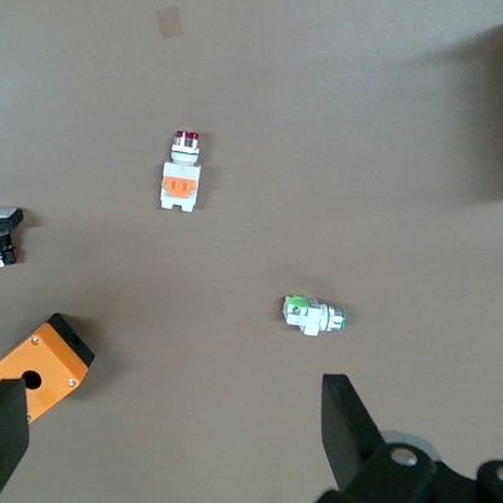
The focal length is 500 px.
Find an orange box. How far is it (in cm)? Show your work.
Location: (39, 364)
Edge pixels: (20, 343), (65, 396)
Size in the image = sqrt((65 - 20)^2 + (396 - 343)^2) = 70 px
Physical size ≈ 7.2 cm
Distance from the camera = focal length * physical size / size in the image = 500 * 7.2 / 70 = 51.4 cm
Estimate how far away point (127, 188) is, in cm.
54.7
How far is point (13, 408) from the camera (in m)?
0.140
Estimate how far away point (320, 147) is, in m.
0.532
